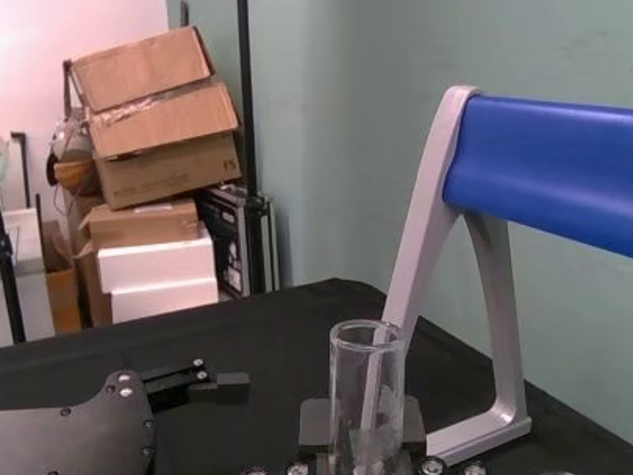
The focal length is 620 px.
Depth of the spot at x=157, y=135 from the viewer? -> Roughly 1.717 m.
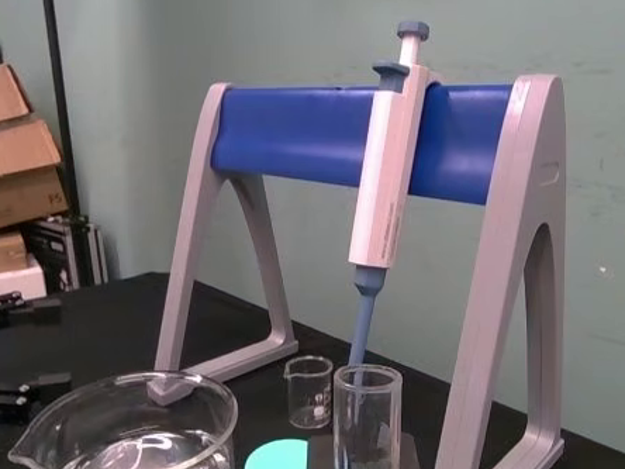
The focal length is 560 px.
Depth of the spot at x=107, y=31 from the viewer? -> Roughly 1.482 m.
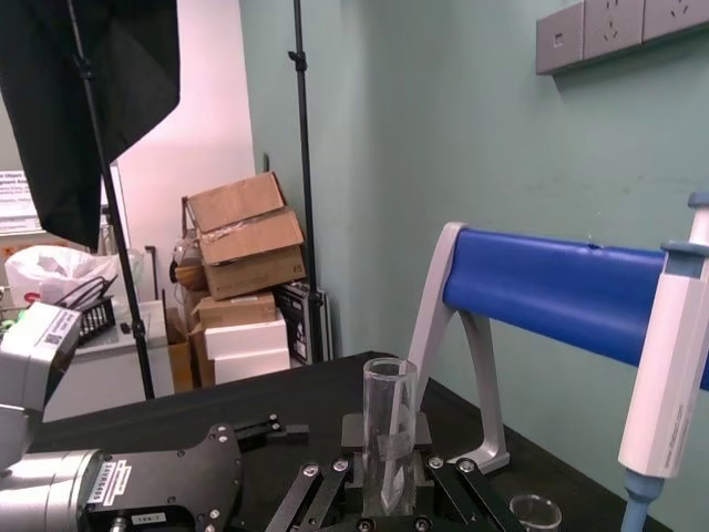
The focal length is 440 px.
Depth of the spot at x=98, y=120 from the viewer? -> Roughly 0.975 m.
